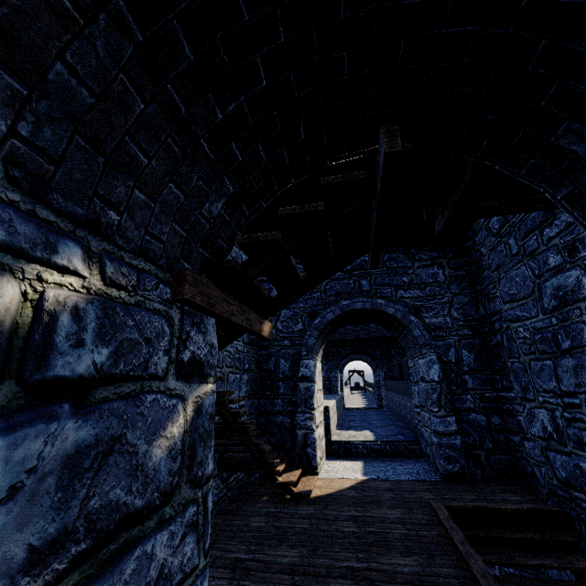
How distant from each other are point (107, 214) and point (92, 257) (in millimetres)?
230

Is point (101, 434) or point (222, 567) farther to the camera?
point (222, 567)

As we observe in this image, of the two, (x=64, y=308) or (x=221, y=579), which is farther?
(x=221, y=579)

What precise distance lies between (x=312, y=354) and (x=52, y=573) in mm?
7188

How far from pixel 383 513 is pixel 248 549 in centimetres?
242

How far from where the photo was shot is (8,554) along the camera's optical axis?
0.89 metres

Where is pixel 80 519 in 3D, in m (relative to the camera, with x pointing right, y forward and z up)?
(-0.81, 1.12, -0.86)

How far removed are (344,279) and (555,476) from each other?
19.1 feet

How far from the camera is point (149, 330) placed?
160 centimetres

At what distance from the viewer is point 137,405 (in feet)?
4.80

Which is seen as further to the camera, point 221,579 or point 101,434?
point 221,579

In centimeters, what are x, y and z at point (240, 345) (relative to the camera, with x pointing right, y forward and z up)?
(-129, 718, -129)

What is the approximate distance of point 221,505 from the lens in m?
5.51

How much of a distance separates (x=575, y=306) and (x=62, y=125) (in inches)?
241

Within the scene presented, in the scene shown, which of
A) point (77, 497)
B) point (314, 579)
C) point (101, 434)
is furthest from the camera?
point (314, 579)

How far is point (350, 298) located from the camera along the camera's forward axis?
827 centimetres

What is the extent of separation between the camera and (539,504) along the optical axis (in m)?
5.19

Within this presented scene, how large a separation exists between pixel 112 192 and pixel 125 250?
0.28 m

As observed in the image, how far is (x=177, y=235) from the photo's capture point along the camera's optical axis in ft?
6.14

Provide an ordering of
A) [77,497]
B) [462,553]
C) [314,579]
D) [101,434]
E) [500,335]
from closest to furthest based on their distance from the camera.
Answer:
1. [77,497]
2. [101,434]
3. [314,579]
4. [462,553]
5. [500,335]

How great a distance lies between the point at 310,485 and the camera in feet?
20.4

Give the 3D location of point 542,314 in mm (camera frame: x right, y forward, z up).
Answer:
(4384, 5148, -378)

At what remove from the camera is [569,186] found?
77.8 inches
